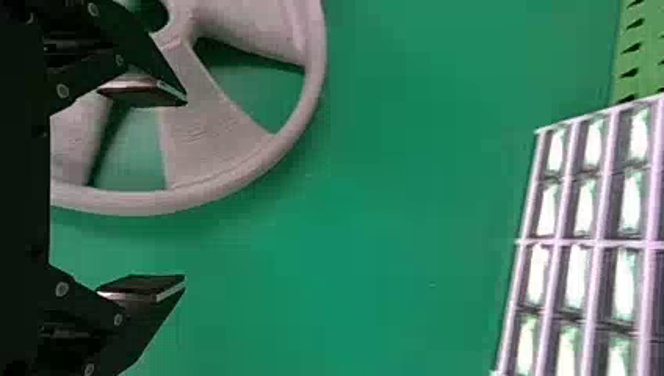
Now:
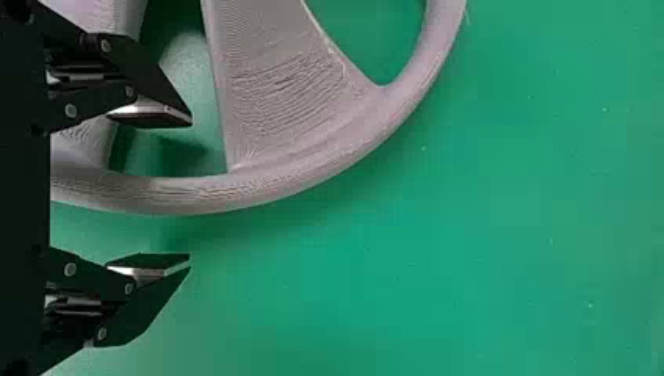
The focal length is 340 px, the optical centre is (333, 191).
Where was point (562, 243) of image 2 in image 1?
[416, 241]
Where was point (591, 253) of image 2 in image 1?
[437, 247]
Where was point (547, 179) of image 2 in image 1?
[402, 196]
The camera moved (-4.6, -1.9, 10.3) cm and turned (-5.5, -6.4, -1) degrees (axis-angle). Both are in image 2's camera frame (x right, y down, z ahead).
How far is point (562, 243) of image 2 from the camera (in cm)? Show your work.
In image 1: (416, 241)
Lens distortion: small
Without the rotation = (416, 241) rotated by (5.5, 6.4, 1) degrees = (456, 211)
Shift in x = 456 - 562 = -106 px
Pixels from centre = 456 - 333 = 123 px
Depth = (focal length × move right - pixels from centre × move ahead) / shift = (340 × (-4.6) - 123 × 10.3) / (-106) = (-1564 - 1266.9) / (-106) = -2830.9 / (-106) = 26.7 cm
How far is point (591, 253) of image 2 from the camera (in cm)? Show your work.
In image 1: (437, 247)
Lens distortion: small
Without the rotation = (437, 247) rotated by (5.5, 6.4, 1) degrees = (478, 218)
Shift in x = 478 - 591 = -113 px
Pixels from centre = 478 - 333 = 145 px
Depth = (focal length × move right - pixels from centre × move ahead) / shift = (340 × (-4.6) - 145 × 10.3) / (-113) = (-1564 - 1493.5) / (-113) = -3057.5 / (-113) = 27.1 cm
